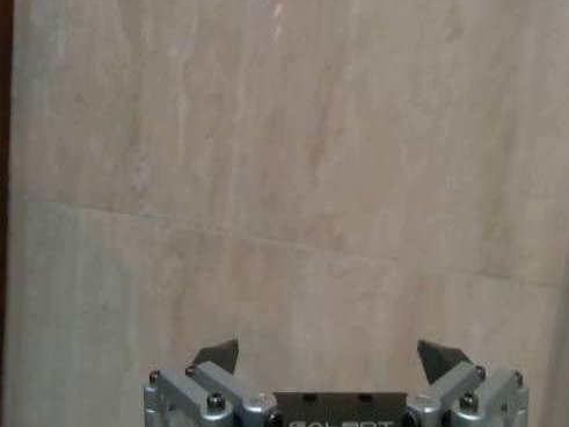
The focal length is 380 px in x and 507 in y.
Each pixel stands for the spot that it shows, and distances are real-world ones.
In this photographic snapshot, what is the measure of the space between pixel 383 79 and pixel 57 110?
27.9 centimetres

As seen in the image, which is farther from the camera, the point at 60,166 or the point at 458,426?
the point at 60,166

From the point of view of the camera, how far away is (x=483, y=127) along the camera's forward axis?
335 millimetres

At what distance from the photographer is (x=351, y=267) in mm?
345

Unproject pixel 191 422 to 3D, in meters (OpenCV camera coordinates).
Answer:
(-0.036, 0.061, 0.147)

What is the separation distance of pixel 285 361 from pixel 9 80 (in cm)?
29.3

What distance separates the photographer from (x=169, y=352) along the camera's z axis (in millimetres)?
350

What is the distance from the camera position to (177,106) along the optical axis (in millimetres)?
328

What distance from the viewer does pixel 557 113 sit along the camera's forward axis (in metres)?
0.34

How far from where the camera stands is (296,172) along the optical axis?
335mm

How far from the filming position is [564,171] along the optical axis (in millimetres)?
340

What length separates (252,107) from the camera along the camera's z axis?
12.97 inches

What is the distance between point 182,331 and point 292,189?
141 mm

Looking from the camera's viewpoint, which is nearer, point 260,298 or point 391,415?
point 391,415

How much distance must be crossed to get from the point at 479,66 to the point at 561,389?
0.25 m

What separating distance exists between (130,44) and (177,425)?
0.842 feet

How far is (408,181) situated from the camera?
0.34m

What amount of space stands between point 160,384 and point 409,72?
281 mm

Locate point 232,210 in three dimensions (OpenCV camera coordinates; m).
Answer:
(-0.046, -0.002, 0.338)

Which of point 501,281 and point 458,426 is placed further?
point 501,281

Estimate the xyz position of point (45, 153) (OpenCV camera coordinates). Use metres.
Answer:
(-0.202, -0.038, 0.331)
